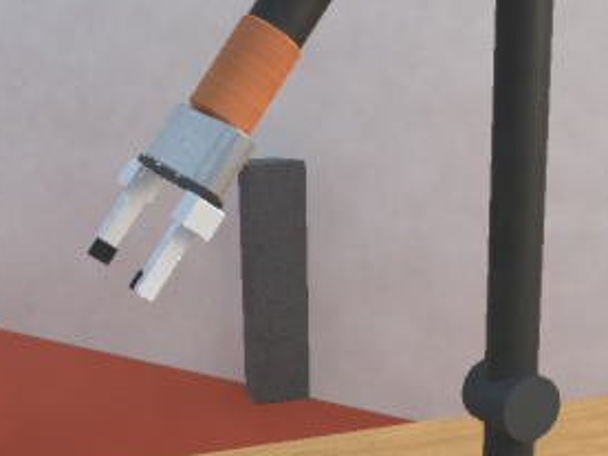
Comparing the spot at pixel (505, 395) with the spot at pixel (278, 5), the object at greater depth is the spot at pixel (505, 395).
Between the spot at pixel (192, 225) and the spot at pixel (505, 437), the greater distance from the camera belongs to the spot at pixel (505, 437).
Straight-line distance, the spot at pixel (505, 437) to the spot at pixel (192, 225): thirty-seven centimetres.
Going straight from the spot at pixel (278, 5) to the spot at pixel (505, 395) covers thirty-eight centimetres.
